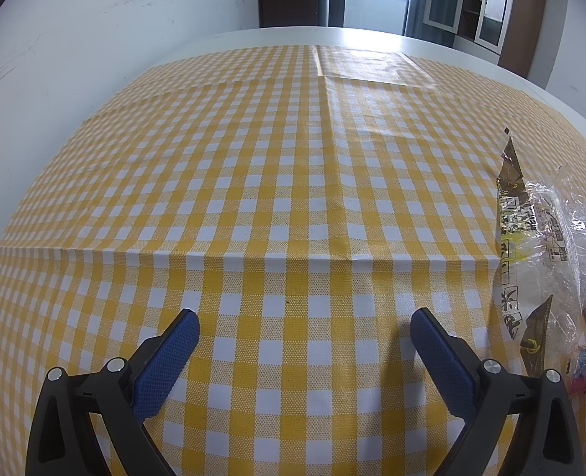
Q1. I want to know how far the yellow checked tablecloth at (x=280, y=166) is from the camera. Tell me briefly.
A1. Maybe 184 millimetres.

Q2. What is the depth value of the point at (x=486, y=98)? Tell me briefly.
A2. Approximately 319 millimetres.

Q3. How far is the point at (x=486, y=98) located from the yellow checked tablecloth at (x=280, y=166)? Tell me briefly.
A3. Looks like 434 millimetres.

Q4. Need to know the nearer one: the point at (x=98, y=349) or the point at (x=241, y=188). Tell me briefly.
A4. The nearer one is the point at (x=98, y=349).

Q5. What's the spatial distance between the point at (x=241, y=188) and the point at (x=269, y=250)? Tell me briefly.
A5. It's about 56 millimetres.

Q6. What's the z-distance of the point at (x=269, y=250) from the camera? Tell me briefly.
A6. It's about 141 millimetres away.

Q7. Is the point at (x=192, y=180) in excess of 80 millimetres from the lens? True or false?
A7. True.

